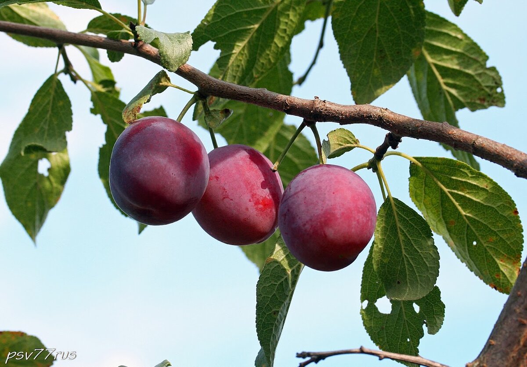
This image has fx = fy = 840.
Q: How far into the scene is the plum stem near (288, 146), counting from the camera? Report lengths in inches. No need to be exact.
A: 14 inches from the camera.
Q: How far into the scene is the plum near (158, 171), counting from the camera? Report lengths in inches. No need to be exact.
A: 12 inches from the camera.
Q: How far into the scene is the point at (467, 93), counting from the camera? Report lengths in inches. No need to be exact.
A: 19 inches from the camera.
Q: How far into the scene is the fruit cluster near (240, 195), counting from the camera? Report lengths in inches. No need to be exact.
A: 13 inches from the camera.
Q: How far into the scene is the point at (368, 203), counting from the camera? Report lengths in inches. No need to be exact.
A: 13 inches from the camera.
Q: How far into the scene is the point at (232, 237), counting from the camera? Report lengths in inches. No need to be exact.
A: 14 inches from the camera.
